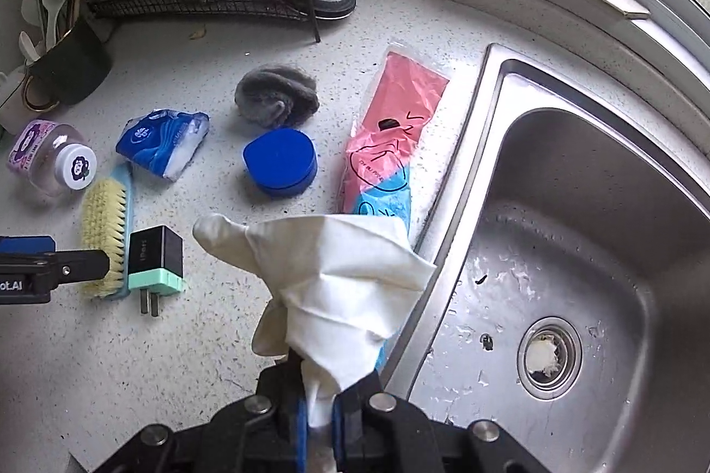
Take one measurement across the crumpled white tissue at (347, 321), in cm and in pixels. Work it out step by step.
Actual size ≈ 6.4 cm
Opposite edges: (261, 356), (424, 290)
Apparent size = √((424 − 261)² + (356 − 290)²) = 176 px
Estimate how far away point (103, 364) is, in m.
0.188
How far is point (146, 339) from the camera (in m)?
0.189
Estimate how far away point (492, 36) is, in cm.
24.0
